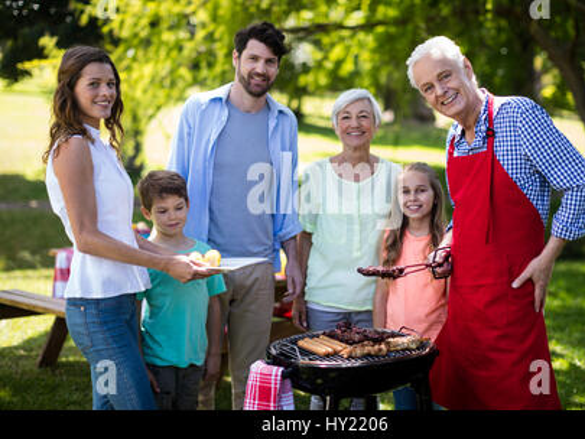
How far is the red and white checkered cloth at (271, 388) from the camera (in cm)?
265.0
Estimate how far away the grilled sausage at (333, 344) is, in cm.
277.8
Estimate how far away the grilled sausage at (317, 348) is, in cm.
276.3
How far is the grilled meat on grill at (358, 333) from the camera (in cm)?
294.9
